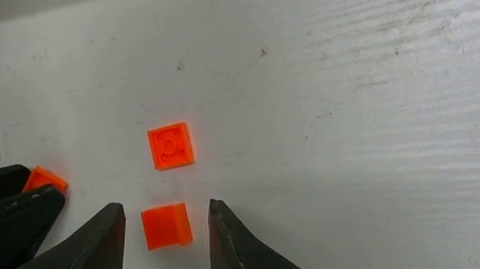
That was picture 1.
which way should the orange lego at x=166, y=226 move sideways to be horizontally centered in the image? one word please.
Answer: right
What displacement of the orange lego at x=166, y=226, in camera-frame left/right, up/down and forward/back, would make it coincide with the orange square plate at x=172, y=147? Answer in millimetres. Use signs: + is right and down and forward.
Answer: (2, -31, 0)
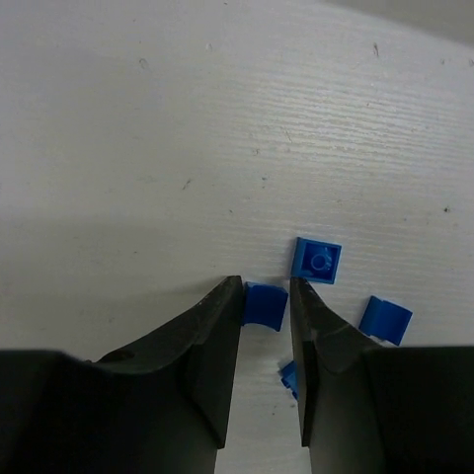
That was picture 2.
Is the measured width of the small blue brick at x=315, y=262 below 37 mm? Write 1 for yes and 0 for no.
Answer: 1
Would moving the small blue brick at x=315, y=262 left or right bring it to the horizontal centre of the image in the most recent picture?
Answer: left
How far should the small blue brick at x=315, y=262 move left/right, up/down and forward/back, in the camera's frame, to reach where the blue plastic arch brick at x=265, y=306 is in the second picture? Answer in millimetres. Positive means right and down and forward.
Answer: (-20, 18, 1)
